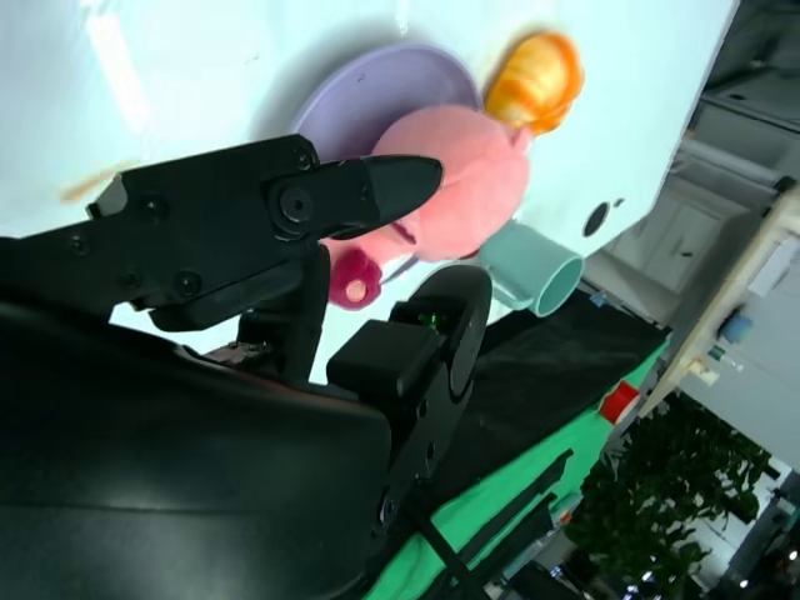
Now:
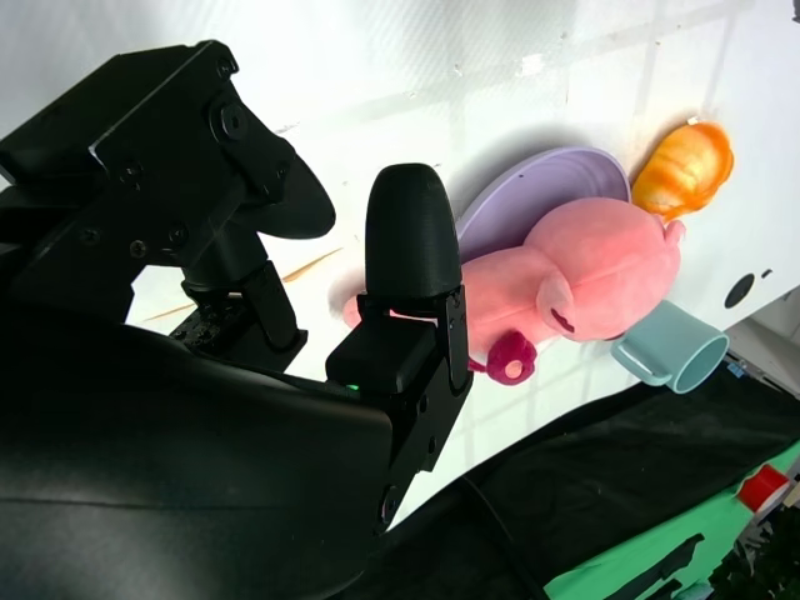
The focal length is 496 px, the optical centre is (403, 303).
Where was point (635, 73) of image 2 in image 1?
out of view
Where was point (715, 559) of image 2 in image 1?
[584, 470]
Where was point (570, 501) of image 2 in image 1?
[452, 435]
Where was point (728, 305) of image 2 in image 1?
[585, 234]
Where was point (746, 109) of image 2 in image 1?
[594, 26]
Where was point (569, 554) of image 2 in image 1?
[452, 484]
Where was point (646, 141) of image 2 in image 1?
[498, 51]
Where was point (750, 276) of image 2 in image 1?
[604, 205]
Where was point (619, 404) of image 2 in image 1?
[495, 339]
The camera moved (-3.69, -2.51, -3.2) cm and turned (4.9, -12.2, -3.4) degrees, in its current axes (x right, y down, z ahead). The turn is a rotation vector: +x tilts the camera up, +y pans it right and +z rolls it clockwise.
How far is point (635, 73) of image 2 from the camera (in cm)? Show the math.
Match in image 1: out of view, so can't triangulate
Depth by eye: about 37.7 cm
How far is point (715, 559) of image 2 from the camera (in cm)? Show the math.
Match in image 1: (584, 470)
Lens distortion: small
Corrected for the turn = (584, 470) rotated by (-4.9, 12.2, 3.4) degrees = (712, 556)
Shift in x = 712 - 715 = -3 px, too small to triangulate
Depth by eye: about 115.6 cm
